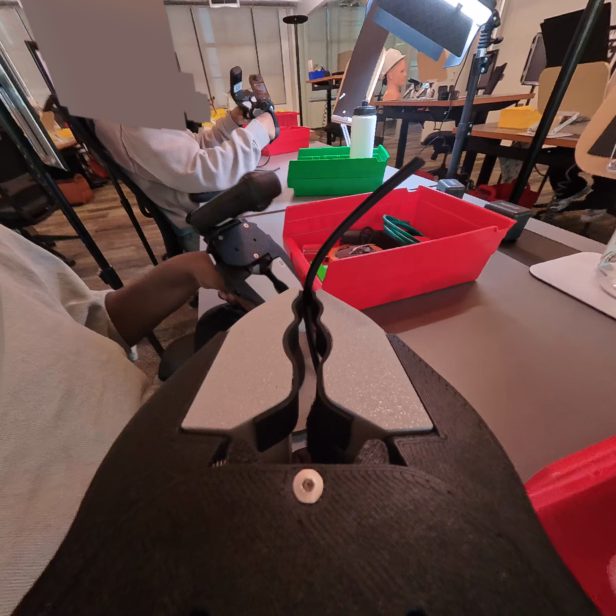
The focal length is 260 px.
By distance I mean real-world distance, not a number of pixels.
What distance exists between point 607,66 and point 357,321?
2.061m

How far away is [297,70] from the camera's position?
4.960m

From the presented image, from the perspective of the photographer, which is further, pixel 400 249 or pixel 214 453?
pixel 400 249

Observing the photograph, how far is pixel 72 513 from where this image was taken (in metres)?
0.147

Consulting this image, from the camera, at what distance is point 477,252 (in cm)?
37.6

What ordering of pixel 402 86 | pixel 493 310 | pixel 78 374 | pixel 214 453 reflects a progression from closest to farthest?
pixel 214 453 → pixel 78 374 → pixel 493 310 → pixel 402 86

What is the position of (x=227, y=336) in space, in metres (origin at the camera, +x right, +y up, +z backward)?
(-0.029, -0.010, -0.094)

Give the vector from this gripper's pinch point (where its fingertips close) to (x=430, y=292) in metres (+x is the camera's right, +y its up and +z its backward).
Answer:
(0.197, 0.017, -0.270)

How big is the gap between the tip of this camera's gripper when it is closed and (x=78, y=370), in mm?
190

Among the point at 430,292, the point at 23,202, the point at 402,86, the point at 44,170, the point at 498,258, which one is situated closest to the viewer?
the point at 430,292

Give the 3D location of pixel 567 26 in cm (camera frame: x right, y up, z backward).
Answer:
(121.4, 131.7, -120.8)

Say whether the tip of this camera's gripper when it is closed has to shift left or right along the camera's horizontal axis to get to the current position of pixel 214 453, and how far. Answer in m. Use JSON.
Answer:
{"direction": "left", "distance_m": 0.021}

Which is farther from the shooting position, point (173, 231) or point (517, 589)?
point (173, 231)

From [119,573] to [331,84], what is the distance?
4.978 m

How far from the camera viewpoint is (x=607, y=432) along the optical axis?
0.238 meters

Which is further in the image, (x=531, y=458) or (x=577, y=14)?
(x=577, y=14)

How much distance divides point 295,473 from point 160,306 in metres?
0.357

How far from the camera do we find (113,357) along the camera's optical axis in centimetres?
23.5

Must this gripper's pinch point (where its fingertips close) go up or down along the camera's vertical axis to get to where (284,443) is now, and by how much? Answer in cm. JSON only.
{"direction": "down", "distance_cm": 13.7}

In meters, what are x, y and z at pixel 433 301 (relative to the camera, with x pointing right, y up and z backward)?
(0.193, 0.010, -0.395)

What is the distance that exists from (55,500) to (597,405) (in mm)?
447

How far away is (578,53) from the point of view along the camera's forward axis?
1.034 metres

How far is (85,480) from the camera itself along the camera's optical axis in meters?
0.162

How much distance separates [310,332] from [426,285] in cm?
31.0

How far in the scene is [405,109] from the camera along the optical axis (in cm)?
247.0

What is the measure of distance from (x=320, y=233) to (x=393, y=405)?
460mm

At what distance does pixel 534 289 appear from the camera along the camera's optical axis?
0.403m
